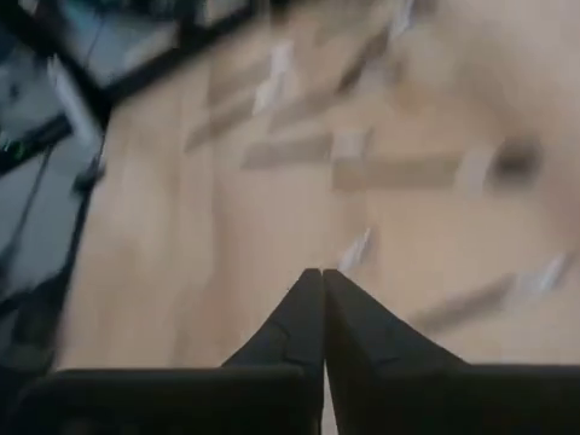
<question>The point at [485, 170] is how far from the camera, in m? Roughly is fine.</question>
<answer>approx. 0.29 m</answer>
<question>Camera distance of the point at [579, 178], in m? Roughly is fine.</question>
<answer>approx. 0.25 m</answer>
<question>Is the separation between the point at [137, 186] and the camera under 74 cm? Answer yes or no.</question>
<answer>yes</answer>
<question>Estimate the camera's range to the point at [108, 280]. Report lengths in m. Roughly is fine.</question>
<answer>approx. 0.41 m</answer>
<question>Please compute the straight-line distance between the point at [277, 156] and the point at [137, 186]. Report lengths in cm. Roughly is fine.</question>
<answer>approx. 20 cm</answer>
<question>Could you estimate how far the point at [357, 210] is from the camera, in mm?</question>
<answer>approx. 319 mm</answer>
